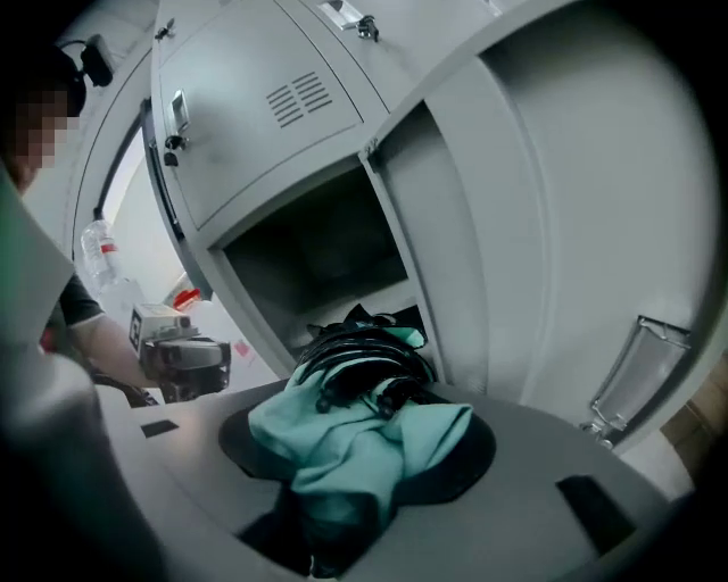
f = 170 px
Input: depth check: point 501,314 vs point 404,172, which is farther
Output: Point 404,172 lies farther out.
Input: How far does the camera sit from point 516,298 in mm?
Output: Point 516,298 sits about 87 millimetres away.
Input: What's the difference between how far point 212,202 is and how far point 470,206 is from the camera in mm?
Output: Roughly 79 millimetres farther from the camera.
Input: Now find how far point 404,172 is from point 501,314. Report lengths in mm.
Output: They're about 134 millimetres apart.
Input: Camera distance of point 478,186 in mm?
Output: Maybe 75 millimetres.
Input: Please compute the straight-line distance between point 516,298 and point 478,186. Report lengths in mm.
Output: 72 millimetres
